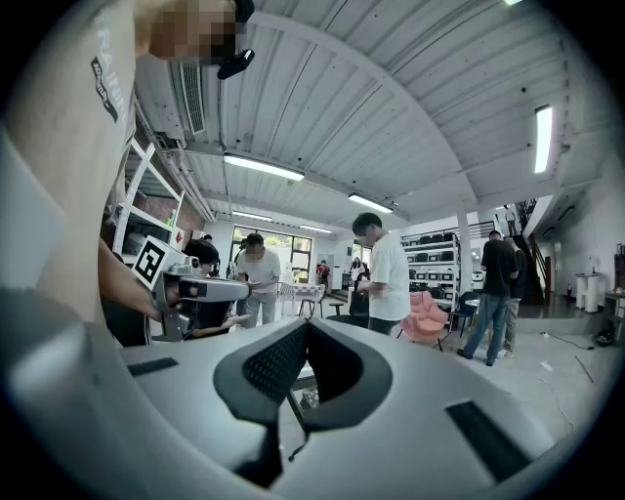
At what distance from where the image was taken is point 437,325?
156.2 centimetres

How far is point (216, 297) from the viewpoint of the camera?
0.621 feet

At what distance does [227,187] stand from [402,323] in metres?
4.482

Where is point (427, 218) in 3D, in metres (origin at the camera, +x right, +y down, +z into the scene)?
(3.203, -0.803, 3.399)

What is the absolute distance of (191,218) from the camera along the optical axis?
3.657 metres

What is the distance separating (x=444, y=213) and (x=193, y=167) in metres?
5.932

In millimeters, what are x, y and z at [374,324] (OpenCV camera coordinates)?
(522, 630, 1070)

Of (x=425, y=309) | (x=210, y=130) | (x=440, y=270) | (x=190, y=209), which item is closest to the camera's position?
(x=210, y=130)

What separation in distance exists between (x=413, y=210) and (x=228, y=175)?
4614 millimetres

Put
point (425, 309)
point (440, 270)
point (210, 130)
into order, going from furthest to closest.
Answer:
point (440, 270) > point (425, 309) > point (210, 130)

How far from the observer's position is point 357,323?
5.775 feet

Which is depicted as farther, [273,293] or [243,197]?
[243,197]

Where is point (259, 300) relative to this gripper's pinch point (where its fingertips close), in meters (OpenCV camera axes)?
(-0.606, 0.580, 1.557)

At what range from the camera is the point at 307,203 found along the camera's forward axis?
3925mm

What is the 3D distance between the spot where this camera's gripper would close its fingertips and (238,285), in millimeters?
144

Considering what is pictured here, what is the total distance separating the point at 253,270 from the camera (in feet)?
4.856

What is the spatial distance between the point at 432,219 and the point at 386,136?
114.35 inches

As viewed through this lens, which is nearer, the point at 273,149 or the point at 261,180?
the point at 273,149

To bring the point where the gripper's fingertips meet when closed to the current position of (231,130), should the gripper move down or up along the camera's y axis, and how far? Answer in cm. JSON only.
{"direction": "up", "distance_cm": 173.3}

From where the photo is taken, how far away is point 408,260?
135.16 inches

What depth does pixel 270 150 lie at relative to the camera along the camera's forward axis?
2.099 metres

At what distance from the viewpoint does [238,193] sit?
358.2cm

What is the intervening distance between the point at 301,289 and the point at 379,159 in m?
2.706

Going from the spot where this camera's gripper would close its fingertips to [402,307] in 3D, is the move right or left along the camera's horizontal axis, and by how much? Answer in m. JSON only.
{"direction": "right", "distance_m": 0.728}

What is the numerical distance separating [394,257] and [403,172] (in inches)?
82.93

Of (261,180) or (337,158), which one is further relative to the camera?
(261,180)

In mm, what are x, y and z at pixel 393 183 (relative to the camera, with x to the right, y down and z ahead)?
(1626, -1270, 2556)
